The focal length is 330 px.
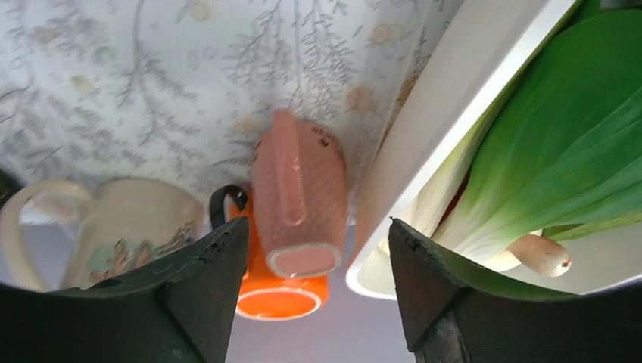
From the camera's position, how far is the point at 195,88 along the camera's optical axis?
0.653 feet

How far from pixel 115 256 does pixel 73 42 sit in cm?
13.3

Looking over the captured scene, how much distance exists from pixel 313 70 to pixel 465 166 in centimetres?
11.8

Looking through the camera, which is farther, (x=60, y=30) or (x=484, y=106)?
(x=60, y=30)

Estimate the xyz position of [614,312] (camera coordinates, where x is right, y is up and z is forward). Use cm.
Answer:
(3.4, -1.5, 3.8)

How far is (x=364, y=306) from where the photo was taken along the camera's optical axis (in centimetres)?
34.5

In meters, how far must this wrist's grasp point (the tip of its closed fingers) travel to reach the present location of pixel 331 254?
0.044

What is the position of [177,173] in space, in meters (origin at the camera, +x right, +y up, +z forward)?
(-0.114, 0.009, 0.255)

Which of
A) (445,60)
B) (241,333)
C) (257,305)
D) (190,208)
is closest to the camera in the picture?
(445,60)

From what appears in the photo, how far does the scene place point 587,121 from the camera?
0.139 metres

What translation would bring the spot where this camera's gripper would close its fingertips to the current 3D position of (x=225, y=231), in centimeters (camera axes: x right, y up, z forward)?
(-3.4, 0.1, -2.7)

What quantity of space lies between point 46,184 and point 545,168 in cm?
30.5

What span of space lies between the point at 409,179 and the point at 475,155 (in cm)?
7.8

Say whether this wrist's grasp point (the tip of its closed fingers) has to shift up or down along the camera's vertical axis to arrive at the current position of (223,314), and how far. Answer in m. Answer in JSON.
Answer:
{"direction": "down", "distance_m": 0.026}

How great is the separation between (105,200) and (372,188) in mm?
199

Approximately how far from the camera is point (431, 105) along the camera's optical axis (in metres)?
0.160

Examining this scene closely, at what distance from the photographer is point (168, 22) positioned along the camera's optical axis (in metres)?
0.168

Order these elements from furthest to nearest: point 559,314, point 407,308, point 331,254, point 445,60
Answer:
point 331,254 > point 445,60 > point 407,308 > point 559,314

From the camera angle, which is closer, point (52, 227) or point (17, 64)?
point (17, 64)

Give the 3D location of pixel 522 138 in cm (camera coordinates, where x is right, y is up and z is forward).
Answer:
(10.3, 2.4, 16.6)

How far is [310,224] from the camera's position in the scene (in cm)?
18.0

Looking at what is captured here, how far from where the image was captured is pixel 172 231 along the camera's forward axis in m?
0.248

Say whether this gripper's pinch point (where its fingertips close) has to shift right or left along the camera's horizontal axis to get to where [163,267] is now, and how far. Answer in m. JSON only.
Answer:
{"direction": "left", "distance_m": 0.041}

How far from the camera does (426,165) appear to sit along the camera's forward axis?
14.8 centimetres

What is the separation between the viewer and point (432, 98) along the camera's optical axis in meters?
0.162

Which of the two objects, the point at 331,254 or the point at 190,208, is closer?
the point at 331,254

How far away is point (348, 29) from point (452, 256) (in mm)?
136
